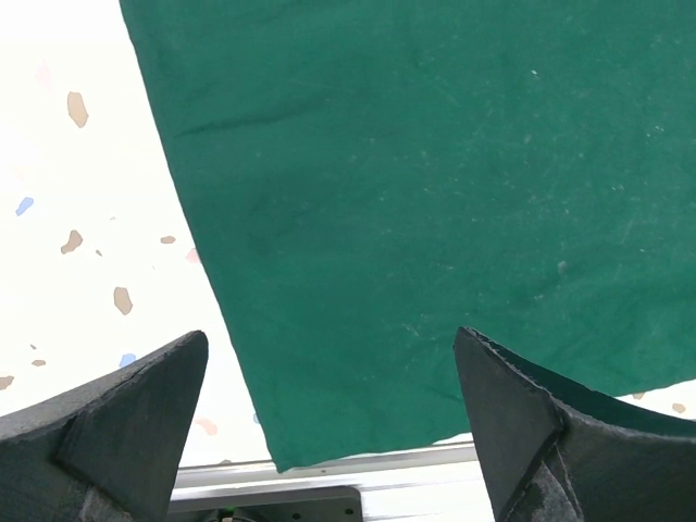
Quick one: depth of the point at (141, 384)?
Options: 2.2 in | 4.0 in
4.0 in
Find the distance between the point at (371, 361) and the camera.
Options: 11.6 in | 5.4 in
11.6 in
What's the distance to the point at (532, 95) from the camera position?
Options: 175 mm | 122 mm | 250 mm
250 mm
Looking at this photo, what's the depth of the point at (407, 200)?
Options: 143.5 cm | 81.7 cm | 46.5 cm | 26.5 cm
26.5 cm
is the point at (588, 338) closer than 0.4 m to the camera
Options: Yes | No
Yes
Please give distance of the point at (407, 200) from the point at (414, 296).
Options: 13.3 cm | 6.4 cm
6.4 cm
